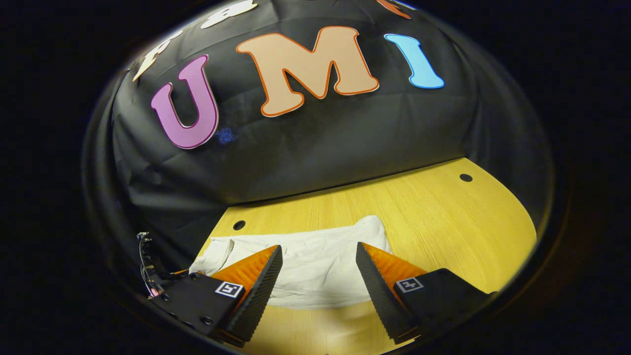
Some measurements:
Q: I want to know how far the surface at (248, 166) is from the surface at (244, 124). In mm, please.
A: Around 151 millimeters.
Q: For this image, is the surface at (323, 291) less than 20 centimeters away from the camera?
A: No.
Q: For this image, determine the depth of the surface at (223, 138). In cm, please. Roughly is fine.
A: Around 40 centimeters.
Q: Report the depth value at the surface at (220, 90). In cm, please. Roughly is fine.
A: Around 31 centimeters.
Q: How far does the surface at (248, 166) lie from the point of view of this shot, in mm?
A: Around 471 millimeters.
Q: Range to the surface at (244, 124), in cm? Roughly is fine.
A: Around 39 centimeters.
